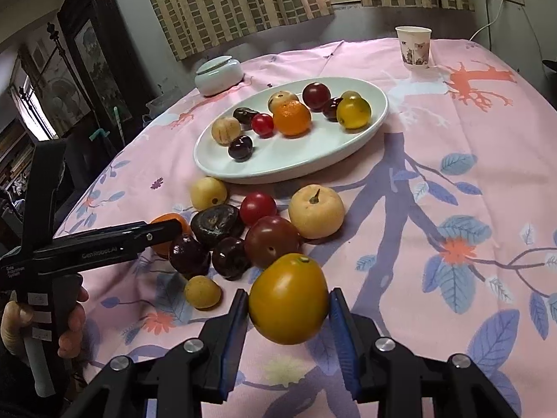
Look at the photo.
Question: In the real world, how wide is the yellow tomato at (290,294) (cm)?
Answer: 3.6 cm

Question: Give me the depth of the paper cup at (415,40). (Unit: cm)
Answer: 34.7 cm

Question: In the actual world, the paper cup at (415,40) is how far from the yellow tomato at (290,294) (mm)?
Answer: 505 mm

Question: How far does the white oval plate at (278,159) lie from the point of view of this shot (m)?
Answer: 0.291 m

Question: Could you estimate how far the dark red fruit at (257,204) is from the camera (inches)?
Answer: 8.7 in

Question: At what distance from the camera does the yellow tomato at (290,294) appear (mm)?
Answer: 107 mm

